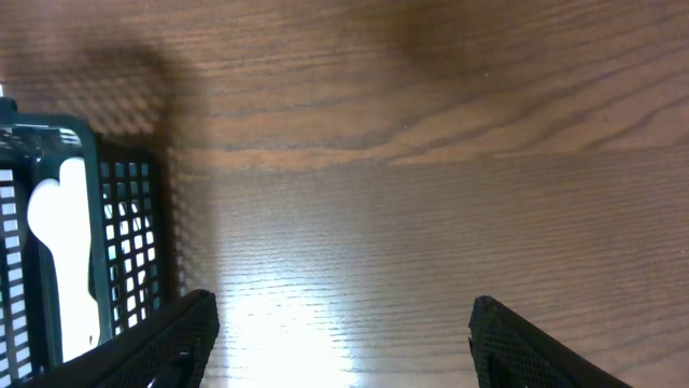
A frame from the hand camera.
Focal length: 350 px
Which gripper-frame move puts the fingers right at the black basket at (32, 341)? (Unit: metres) left by 0.238; down by 0.144; forward by 0.122
Should the hand be moved left or right to match up with the white plastic utensil handle at (58, 201)? left
Along the gripper's forward direction, how far do the fingertips have left to the white plastic utensil handle at (58, 201)? (Unit: metres) Just the number. 0.163
